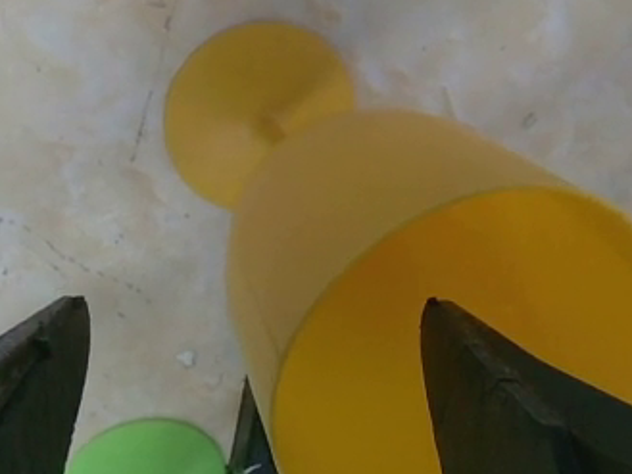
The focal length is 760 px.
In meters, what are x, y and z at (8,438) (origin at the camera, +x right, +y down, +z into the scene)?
(-0.037, 0.024, 0.090)

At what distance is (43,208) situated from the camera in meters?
0.273

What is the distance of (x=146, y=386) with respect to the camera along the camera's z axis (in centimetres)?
32.1

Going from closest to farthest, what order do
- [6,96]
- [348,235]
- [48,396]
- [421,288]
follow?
[48,396], [348,235], [421,288], [6,96]

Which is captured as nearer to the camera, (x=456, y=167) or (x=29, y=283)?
(x=456, y=167)

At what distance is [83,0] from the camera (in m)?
0.246

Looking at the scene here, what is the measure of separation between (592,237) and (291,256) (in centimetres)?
6.1

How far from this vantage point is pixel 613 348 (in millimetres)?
164

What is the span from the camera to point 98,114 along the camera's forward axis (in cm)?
26.4

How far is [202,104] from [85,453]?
0.160 metres

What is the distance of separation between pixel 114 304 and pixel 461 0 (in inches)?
7.17

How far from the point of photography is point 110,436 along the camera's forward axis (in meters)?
0.322

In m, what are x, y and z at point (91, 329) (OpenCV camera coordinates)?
(-0.039, 0.016, 0.129)

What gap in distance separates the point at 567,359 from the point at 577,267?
0.022 m

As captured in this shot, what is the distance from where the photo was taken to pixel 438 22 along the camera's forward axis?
0.292 m

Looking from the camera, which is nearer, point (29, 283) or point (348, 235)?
point (348, 235)

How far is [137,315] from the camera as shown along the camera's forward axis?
12.00 inches

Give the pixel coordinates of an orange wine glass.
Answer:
(423, 290)
